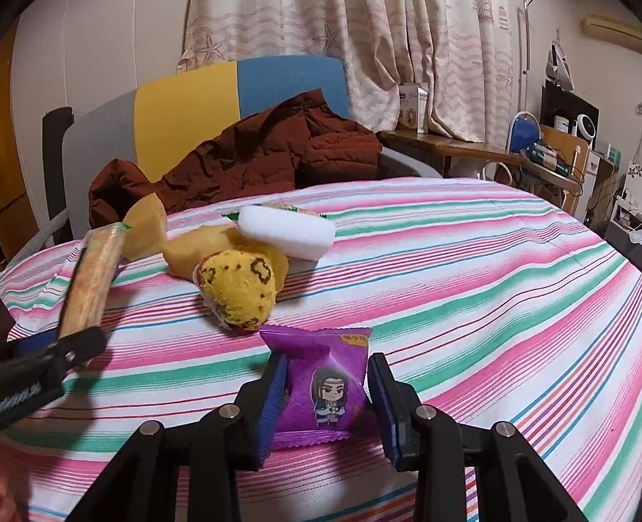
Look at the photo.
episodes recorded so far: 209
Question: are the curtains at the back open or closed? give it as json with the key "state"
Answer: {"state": "closed"}

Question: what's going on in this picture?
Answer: a black gripper is reaching toward a small packet on a table with a striped cloth, with a few other items on it and a chair and curtains behind.

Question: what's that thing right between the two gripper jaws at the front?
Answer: it's a purple snack packet with a cartoon character on it.

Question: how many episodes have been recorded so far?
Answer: 209 episodes

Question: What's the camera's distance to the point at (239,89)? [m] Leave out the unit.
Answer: 0.756

